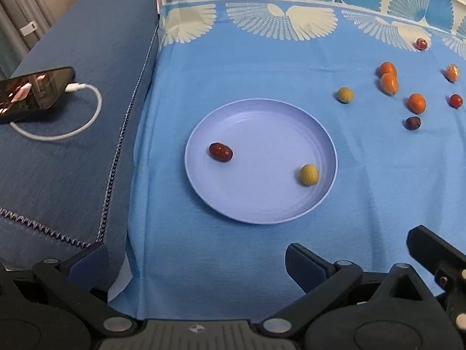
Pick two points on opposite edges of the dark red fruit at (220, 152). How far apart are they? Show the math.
Physical span ≈ 3.3 cm
Edges: (208, 147), (231, 157)
Apparent span = √((231 - 208)² + (157 - 147)²) = 25 px
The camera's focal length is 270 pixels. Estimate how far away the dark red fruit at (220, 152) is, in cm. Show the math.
Distance from the camera = focal length × physical span / apparent span = 270 × 3.3 / 25 = 35.6 cm
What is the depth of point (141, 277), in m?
0.290
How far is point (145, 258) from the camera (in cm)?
30.4
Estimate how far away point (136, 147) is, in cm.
39.9
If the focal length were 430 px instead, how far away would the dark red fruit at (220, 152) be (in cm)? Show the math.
Distance from the camera = focal length × physical span / apparent span = 430 × 3.3 / 25 = 56.8 cm
